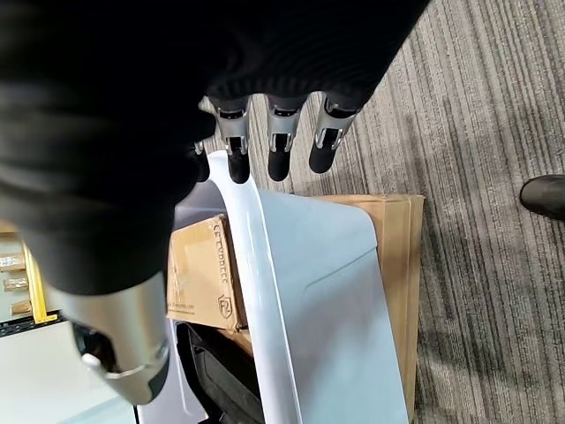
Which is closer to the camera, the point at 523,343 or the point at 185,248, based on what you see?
the point at 185,248

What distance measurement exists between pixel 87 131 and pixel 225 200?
16.2 centimetres

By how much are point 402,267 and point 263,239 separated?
32.7 centimetres

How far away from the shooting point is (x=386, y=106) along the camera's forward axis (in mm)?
533

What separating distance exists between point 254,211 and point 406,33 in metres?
0.15

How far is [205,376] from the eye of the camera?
0.39 m

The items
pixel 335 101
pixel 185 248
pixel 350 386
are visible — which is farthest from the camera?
pixel 185 248

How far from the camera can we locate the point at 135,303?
0.07 m

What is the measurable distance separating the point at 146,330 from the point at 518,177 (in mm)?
550

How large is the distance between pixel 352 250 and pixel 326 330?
0.11m

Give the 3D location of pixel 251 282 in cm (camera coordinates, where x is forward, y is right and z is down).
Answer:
(20.2, -1.3, 4.1)

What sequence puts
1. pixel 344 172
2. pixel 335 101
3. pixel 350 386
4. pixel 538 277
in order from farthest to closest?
pixel 344 172, pixel 538 277, pixel 350 386, pixel 335 101

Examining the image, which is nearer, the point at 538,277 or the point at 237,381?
the point at 237,381

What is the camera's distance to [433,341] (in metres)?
0.51

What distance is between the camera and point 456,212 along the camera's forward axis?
47.4 centimetres

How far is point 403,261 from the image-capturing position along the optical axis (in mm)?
444

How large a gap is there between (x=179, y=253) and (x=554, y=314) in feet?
1.82

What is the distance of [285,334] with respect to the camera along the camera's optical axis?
20.5 cm

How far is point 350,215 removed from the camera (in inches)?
14.37

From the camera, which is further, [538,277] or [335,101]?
[538,277]

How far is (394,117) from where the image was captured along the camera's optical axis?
52.5 cm

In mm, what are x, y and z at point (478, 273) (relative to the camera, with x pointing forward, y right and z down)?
(464, 348, 79)

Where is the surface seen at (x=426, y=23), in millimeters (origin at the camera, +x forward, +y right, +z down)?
(477, 270, -347)
